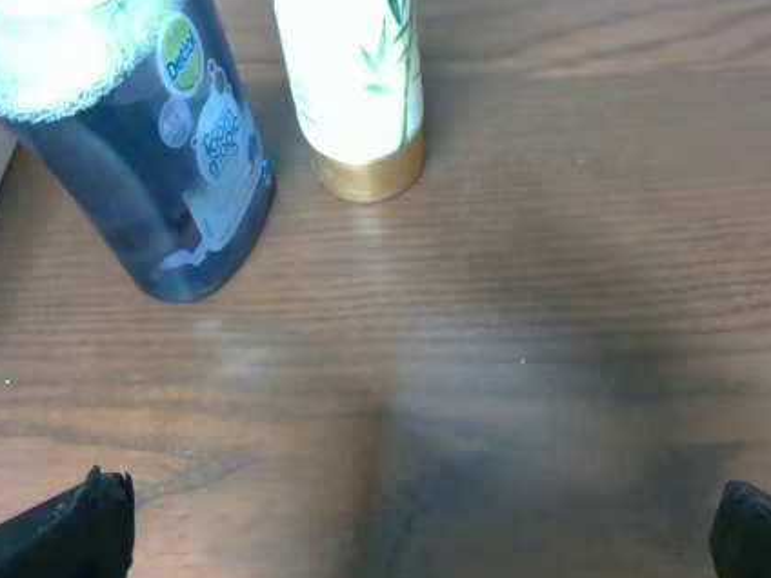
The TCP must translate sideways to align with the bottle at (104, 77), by 8.2 cm left.
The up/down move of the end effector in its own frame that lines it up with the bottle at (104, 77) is 6.3 cm up.
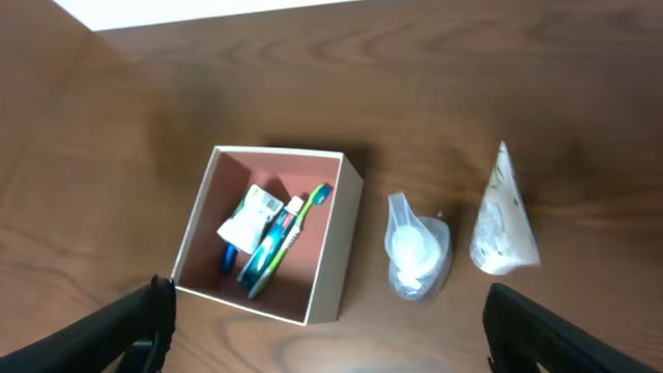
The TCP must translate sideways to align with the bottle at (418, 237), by 7.2 cm right.
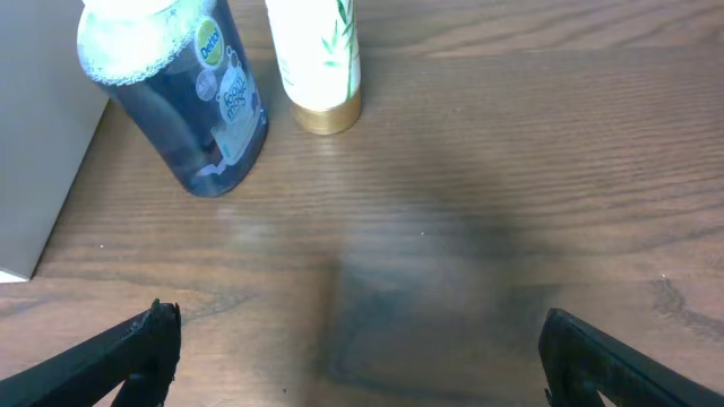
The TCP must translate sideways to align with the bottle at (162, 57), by 8.2 cm left.
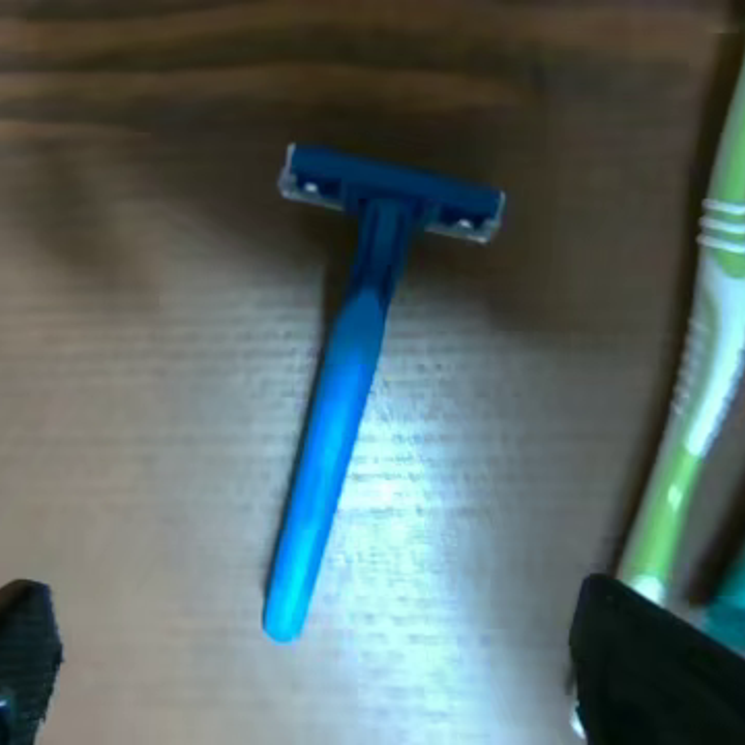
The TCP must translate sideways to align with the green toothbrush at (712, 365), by 8.6 cm right.
